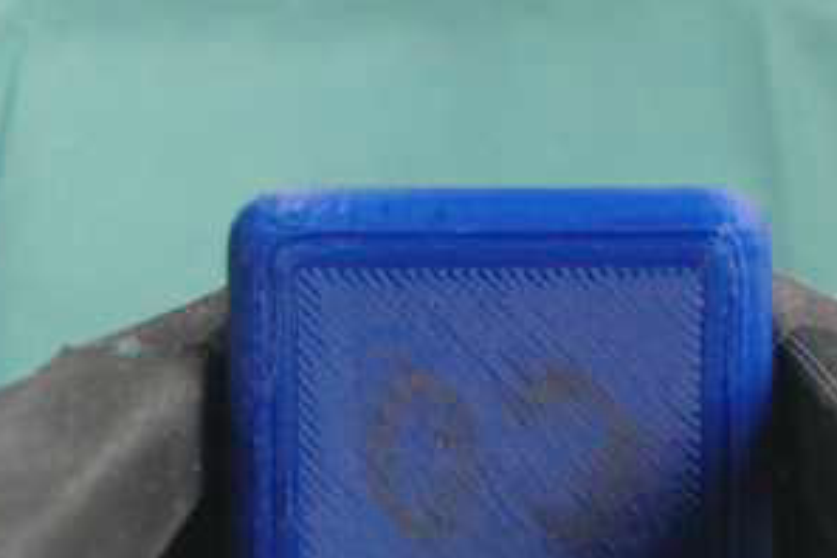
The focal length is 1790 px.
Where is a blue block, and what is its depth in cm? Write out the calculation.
Location: (505, 393)
Edge pixels: (238, 449), (753, 449)
Span in pixels = 753 - 238 = 515 px
True span ~ 4.0 cm
Distance = focal length * true span / span in pixels = 1790 * 4.0 / 515 = 13.9 cm
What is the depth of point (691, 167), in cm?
52.7
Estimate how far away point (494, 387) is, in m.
0.139
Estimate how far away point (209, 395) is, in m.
0.141
